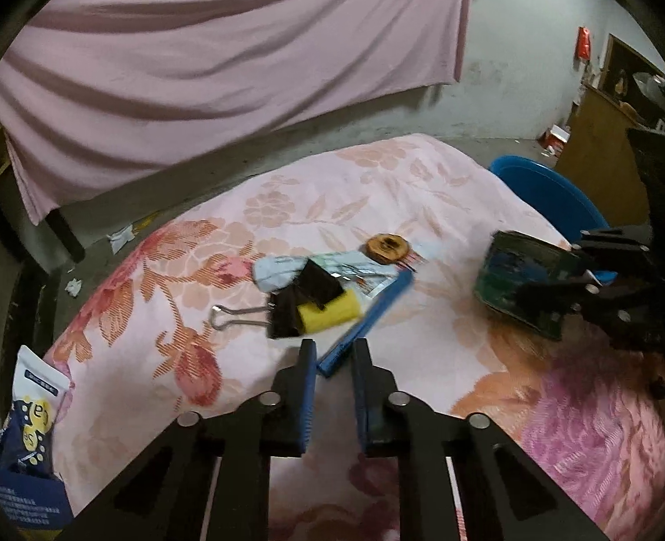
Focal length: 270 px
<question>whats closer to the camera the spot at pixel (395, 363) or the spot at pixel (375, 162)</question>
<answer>the spot at pixel (395, 363)</answer>
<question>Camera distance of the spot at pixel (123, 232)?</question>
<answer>810mm</answer>
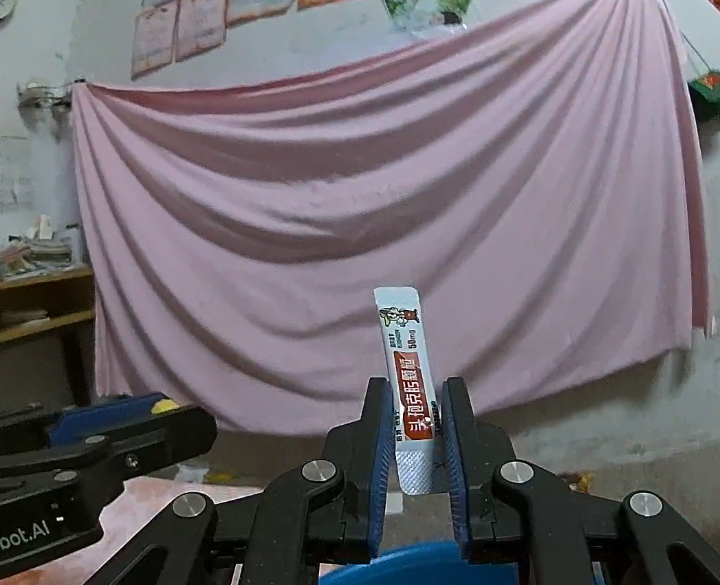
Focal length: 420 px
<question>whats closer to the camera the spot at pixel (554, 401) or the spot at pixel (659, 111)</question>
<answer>the spot at pixel (659, 111)</answer>
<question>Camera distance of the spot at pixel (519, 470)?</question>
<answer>77mm</answer>
